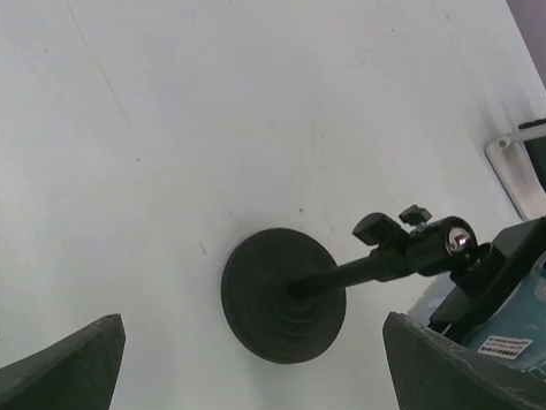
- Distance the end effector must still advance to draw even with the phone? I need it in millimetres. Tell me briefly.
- 10 millimetres along the approach axis.
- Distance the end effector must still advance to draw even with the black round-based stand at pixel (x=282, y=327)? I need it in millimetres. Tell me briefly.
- 106 millimetres along the approach axis.
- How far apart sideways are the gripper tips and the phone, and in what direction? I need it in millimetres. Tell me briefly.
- Approximately 115 millimetres right.
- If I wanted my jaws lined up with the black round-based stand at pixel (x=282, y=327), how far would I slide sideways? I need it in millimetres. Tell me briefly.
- Approximately 22 millimetres right.
